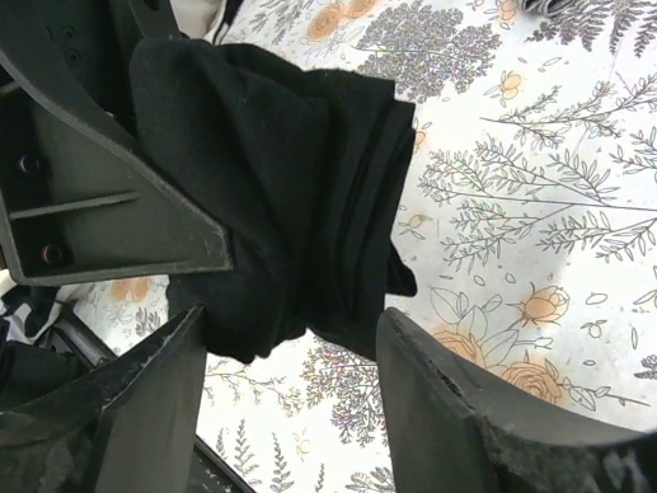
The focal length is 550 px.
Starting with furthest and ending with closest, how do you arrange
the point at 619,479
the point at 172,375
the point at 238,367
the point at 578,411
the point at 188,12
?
the point at 188,12
the point at 238,367
the point at 578,411
the point at 172,375
the point at 619,479

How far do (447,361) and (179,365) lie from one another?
0.05 metres

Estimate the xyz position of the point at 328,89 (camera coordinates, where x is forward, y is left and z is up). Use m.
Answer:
(0.151, 0.000, 0.043)

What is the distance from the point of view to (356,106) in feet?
0.49

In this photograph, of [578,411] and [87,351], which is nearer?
[578,411]

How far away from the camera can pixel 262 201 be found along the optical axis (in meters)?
0.15

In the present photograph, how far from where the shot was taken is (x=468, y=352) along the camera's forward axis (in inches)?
10.39

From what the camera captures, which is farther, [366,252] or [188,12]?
[188,12]

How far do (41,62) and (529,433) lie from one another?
0.536 feet

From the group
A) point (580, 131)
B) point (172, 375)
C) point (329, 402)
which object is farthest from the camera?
point (329, 402)

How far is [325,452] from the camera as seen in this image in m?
0.29

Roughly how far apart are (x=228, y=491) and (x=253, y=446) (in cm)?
3.1

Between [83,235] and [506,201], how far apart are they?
203 mm

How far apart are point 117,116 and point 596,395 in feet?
0.71

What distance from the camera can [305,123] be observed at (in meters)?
0.14

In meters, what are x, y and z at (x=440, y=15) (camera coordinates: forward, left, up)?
(0.376, -0.074, 0.155)

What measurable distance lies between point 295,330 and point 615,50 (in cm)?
22.8

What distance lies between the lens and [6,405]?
1.450 feet

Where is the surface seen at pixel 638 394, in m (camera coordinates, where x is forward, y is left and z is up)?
(0.213, -0.116, -0.056)

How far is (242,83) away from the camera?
0.14 m

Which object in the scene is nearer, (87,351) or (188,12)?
(87,351)

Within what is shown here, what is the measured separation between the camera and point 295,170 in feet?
0.48

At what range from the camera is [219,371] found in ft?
1.23
